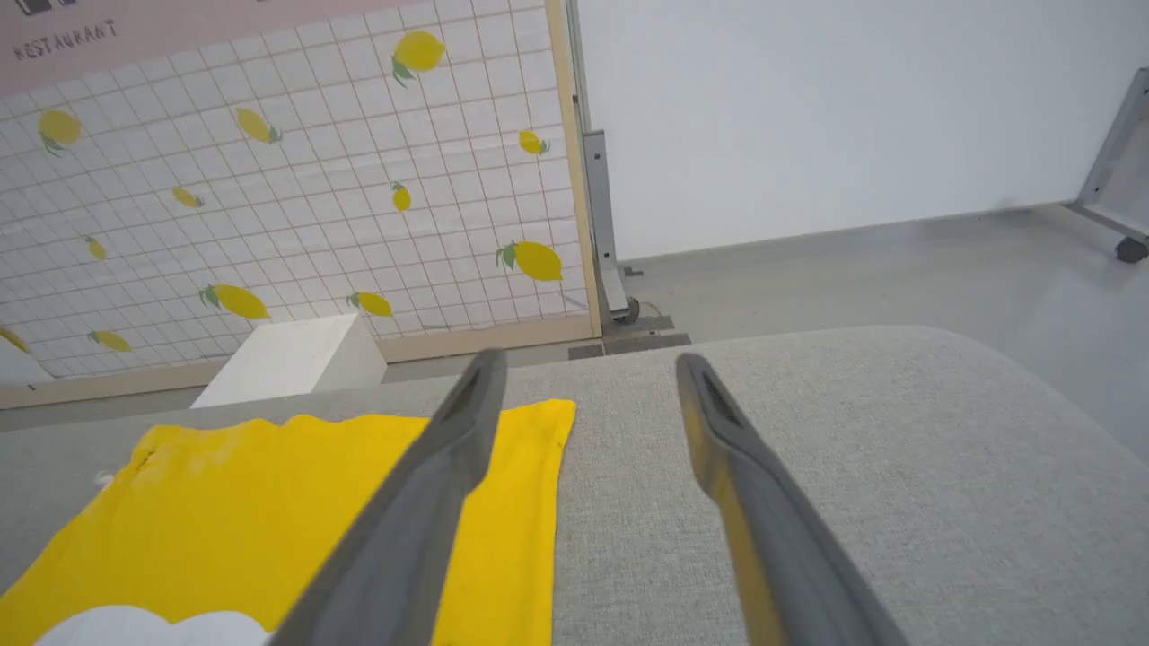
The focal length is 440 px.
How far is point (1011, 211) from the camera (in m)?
1.090
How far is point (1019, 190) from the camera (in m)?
0.981
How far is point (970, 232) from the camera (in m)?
1.068
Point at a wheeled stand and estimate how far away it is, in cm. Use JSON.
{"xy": [603, 225], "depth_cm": 97.3}
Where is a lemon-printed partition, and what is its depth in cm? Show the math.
Pixel: (295, 179)
Edge pixels: (255, 36), (294, 318)
Apparent size = sqrt((294 - 255)^2 + (318 - 36)^2) = 285 px
True size ≈ 49.5 cm
Depth = focal length * true size / apparent size = 440 * 49.5 / 285 = 76.4 cm
